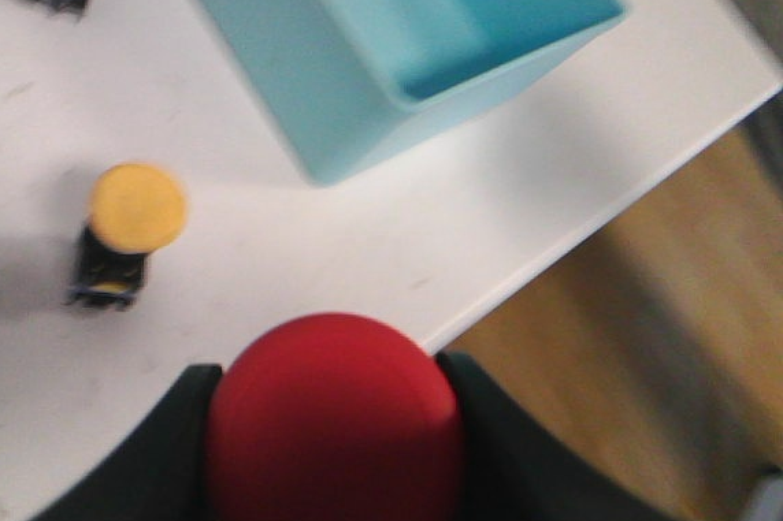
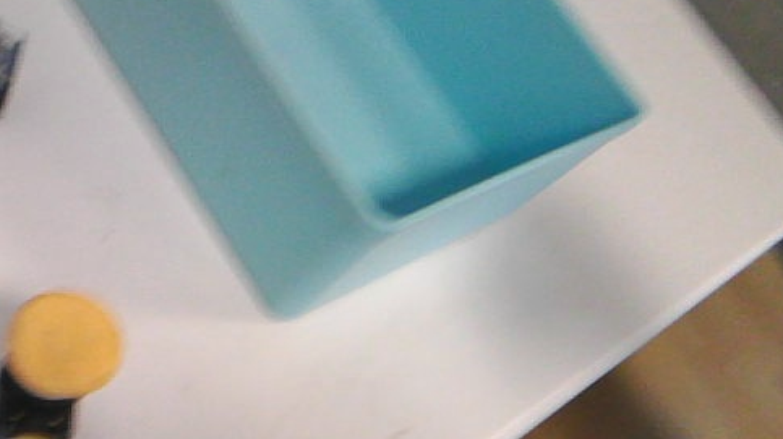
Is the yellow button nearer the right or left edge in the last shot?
left
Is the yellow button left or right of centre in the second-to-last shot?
left
